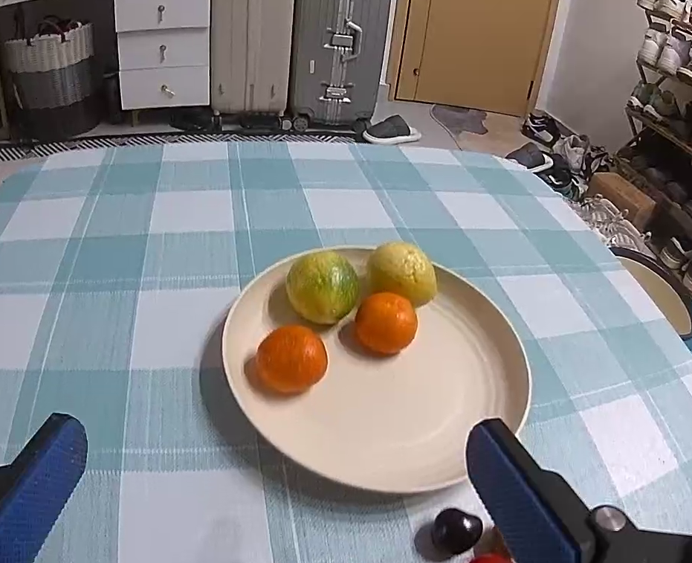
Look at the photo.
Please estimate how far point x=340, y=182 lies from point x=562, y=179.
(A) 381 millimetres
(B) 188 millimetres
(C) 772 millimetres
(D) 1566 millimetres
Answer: D
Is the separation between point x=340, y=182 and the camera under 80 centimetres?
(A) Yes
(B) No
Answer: A
